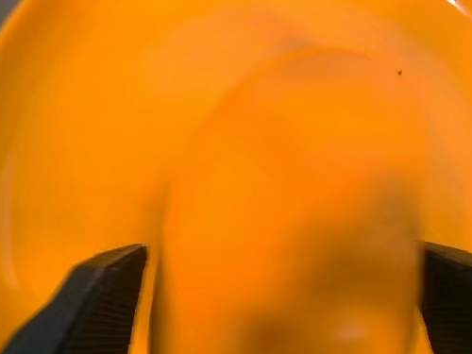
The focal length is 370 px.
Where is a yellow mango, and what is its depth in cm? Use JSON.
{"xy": [292, 255], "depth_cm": 7.2}
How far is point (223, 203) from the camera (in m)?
0.074
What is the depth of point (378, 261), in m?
0.074
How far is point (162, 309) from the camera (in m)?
0.080
